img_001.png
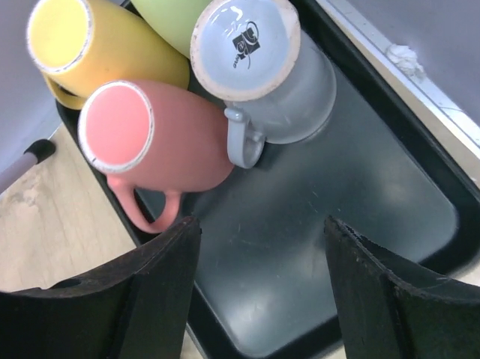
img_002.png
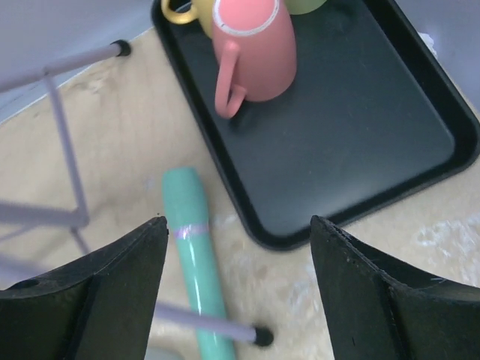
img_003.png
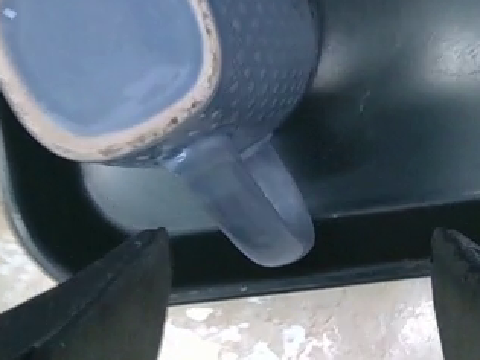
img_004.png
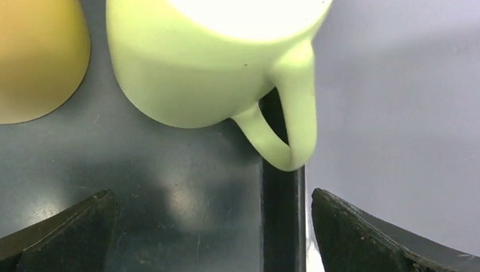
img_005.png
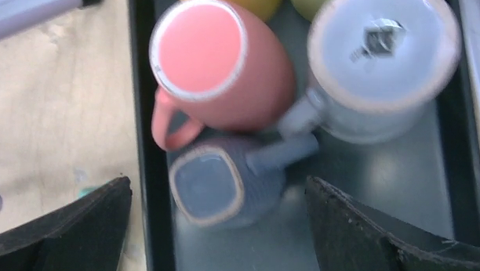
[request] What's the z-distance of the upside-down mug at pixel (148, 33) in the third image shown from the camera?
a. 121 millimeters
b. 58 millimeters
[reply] a
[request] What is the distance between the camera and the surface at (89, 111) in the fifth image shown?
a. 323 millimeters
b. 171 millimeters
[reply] a
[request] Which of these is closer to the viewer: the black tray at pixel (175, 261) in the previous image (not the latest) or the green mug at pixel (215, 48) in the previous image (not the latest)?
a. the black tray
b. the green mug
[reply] b
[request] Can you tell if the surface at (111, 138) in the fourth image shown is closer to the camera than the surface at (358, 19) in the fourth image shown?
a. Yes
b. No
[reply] a
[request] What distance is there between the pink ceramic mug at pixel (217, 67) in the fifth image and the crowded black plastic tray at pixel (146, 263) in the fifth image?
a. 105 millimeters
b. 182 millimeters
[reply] b
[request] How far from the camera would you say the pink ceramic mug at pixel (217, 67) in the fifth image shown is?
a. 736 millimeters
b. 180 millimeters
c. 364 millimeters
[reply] b
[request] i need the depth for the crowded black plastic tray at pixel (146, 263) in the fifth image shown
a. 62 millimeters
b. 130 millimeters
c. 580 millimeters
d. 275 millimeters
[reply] d
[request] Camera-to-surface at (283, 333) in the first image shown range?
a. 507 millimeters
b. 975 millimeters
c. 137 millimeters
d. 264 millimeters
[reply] d
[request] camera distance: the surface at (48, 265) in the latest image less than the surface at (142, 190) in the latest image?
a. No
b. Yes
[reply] b
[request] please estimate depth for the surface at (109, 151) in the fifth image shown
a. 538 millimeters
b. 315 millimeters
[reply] b
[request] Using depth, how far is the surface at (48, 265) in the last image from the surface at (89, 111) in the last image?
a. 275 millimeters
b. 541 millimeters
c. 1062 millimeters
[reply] a
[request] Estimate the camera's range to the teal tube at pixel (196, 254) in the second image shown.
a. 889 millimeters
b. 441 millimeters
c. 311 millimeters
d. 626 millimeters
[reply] c
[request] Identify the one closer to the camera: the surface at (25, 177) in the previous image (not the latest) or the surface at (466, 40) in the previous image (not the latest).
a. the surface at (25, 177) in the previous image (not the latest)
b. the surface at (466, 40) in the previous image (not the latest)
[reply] a
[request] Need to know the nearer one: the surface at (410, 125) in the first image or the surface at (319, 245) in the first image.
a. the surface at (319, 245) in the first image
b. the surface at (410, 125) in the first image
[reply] b
